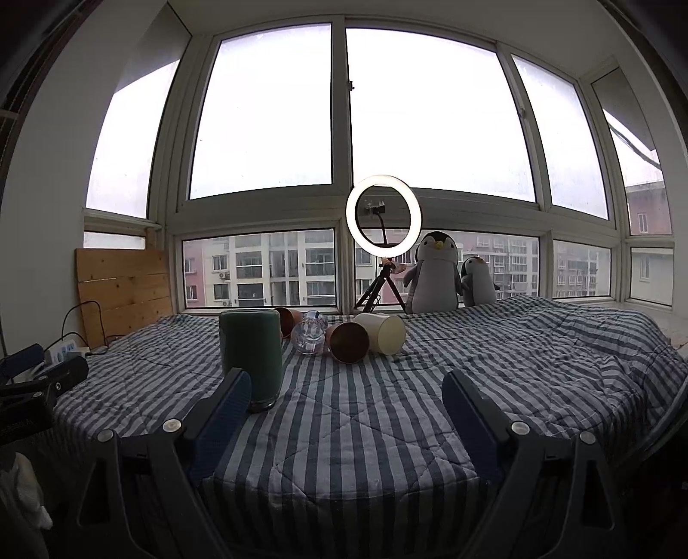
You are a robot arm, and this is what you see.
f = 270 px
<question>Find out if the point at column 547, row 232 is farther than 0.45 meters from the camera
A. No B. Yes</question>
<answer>B.</answer>
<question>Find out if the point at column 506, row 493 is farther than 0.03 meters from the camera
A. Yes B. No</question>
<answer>A.</answer>
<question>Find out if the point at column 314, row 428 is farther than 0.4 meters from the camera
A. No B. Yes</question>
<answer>A.</answer>
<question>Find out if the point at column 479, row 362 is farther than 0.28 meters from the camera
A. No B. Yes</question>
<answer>B.</answer>
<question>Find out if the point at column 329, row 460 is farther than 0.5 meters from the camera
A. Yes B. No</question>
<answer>B.</answer>
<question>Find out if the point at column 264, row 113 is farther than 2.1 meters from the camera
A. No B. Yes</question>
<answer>A.</answer>
